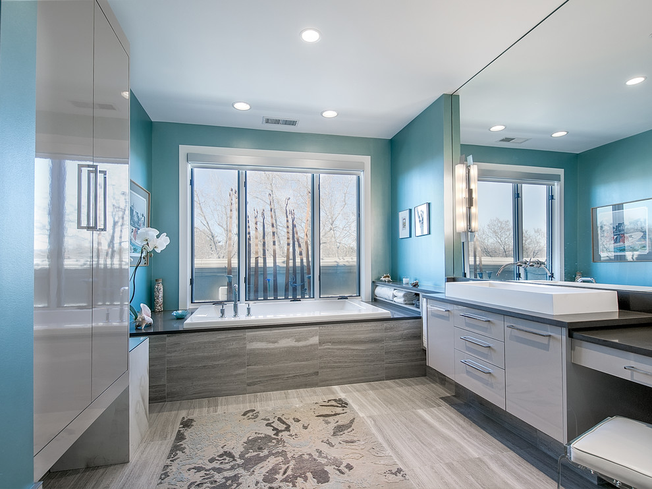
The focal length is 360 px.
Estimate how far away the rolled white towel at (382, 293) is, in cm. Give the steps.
Endpoints: (374, 291), (393, 294)
Actual size ~ 22.8 cm
Apparent size = sqrt((393 - 374)**2 + (294 - 291)**2) = 19 px
Distance = focal length * actual size / apparent size = 360 * 22.8 / 19 = 432.0 cm
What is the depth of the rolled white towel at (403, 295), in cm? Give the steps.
Endpoints: (393, 293), (417, 296)
Actual size ~ 25.2 cm
Apparent size = sqrt((417 - 393)**2 + (296 - 293)**2) = 24 px
Distance = focal length * actual size / apparent size = 360 * 25.2 / 24 = 378.0 cm
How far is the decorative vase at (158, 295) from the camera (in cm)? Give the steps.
Endpoints: (158, 278), (158, 312)
Actual size ~ 35.6 cm
Apparent size = 312 - 278 = 34 px
Distance = focal length * actual size / apparent size = 360 * 35.6 / 34 = 376.9 cm
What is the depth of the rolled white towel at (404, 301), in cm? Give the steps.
Endpoints: (393, 300), (413, 301)
Actual size ~ 21.5 cm
Apparent size = sqrt((413 - 393)**2 + (301 - 300)**2) = 20 px
Distance = focal length * actual size / apparent size = 360 * 21.5 / 20 = 387.0 cm
